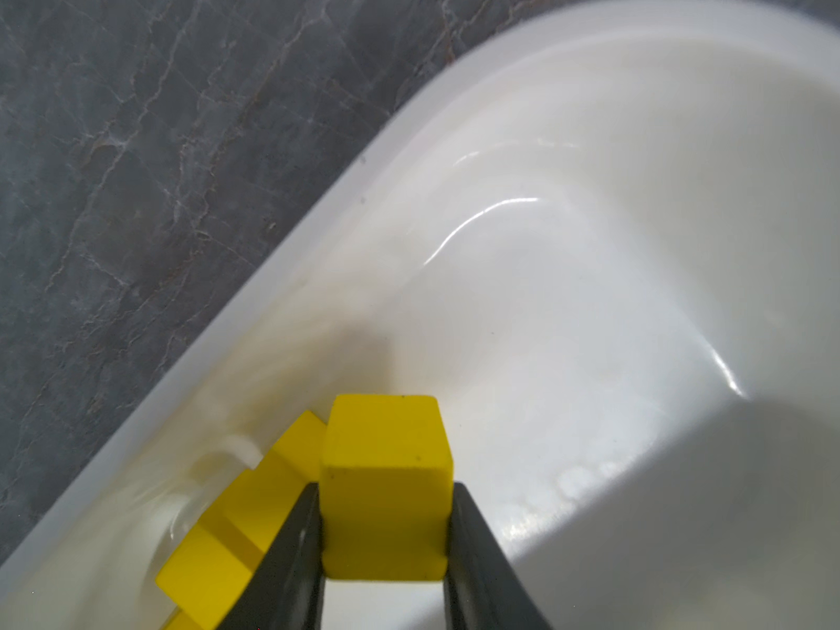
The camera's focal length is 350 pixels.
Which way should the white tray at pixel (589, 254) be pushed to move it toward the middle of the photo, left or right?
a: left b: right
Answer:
a: left
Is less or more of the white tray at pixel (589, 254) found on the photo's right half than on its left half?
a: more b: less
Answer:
a: more
